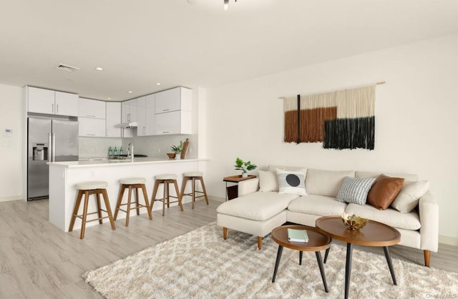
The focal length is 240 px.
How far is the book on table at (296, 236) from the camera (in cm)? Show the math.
Endpoints: (287, 235), (308, 237)
Actual size ≈ 17.9 cm
Apparent size = √((308 − 287)² + (237 − 235)²) = 21 px
Distance from the camera = focal length × actual size ÷ apparent size = 240 × 17.9 ÷ 21 = 204.6 cm
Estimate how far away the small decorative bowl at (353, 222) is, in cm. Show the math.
Endpoints: (340, 216), (365, 225)
Actual size ≈ 21.8 cm
Apparent size = √((365 − 340)² + (225 − 216)²) = 27 px
Distance from the camera = focal length × actual size ÷ apparent size = 240 × 21.8 ÷ 27 = 193.8 cm
